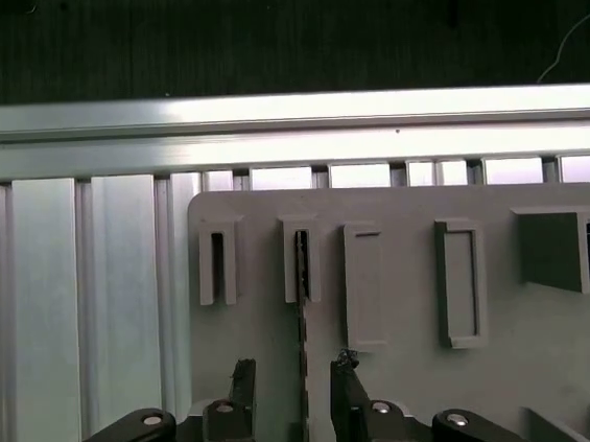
- Is the grey holder block at column 458, row 237 too wide to grasp if the fingers open to 1 cm?
= Yep.
- Would the grey fixture plate at column 419, row 280 need to be nudged right or left to be horizontally centred in the image?
= left
- Toward the grey fixture plate at column 419, row 280, how far does the grey holder block at column 458, row 237 need to go in each camera direction: left/right, up/down, forward/back? (Unit: centimetres) Positive means right and up and forward.
= (-1.6, -2.1, +0.8)
